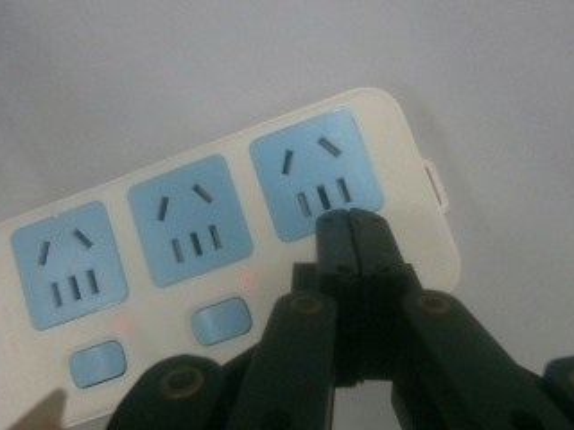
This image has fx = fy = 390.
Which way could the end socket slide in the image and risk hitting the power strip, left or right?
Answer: left
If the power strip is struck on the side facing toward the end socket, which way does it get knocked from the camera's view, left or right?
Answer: left
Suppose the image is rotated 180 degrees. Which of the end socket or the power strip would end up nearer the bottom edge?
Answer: the end socket
